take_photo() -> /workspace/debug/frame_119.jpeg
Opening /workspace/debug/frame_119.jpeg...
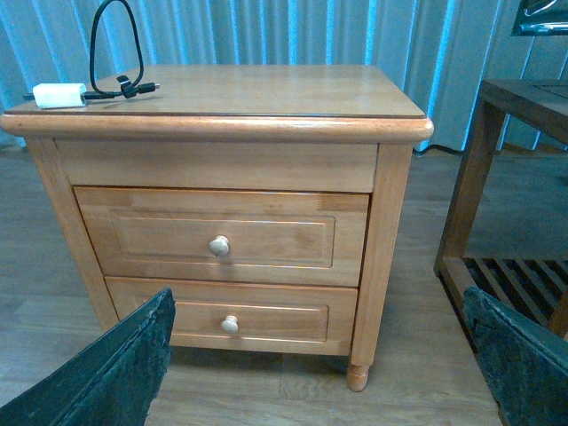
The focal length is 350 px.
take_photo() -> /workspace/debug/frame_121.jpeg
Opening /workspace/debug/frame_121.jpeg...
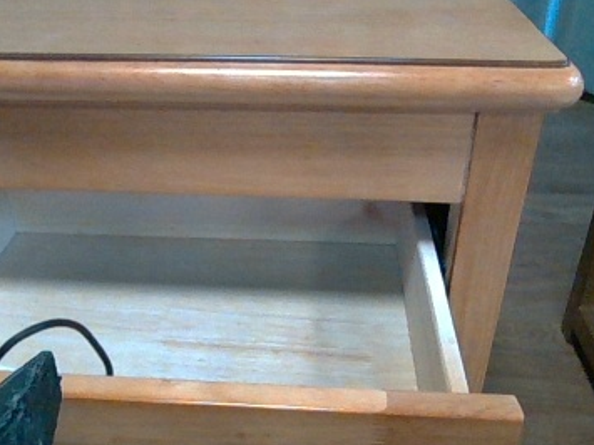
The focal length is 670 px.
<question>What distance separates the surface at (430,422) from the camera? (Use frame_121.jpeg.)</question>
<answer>27.3 cm</answer>
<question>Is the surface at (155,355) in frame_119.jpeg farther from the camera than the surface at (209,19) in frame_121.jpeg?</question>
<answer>no</answer>
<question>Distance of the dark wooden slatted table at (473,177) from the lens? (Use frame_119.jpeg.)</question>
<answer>75.0 cm</answer>
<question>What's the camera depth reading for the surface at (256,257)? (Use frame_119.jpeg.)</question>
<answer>48.0 cm</answer>
